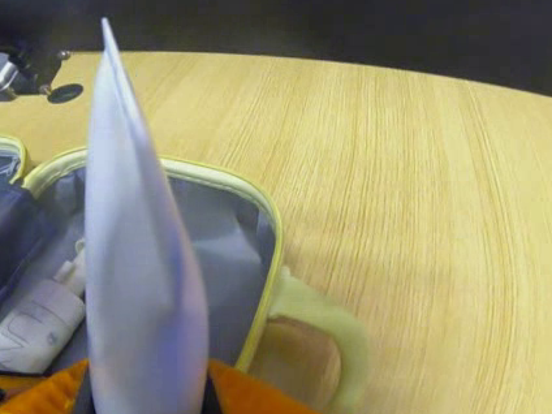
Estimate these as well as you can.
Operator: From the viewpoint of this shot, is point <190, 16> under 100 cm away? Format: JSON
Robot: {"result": true}
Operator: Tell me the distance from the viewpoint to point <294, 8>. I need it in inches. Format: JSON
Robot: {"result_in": 17.3}
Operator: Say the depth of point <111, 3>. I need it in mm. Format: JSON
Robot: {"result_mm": 459}
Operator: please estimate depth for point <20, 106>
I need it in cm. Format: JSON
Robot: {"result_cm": 50.1}
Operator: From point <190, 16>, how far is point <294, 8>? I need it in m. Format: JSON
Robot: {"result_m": 0.135}
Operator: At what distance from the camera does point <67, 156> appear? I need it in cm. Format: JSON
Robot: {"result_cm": 30.9}
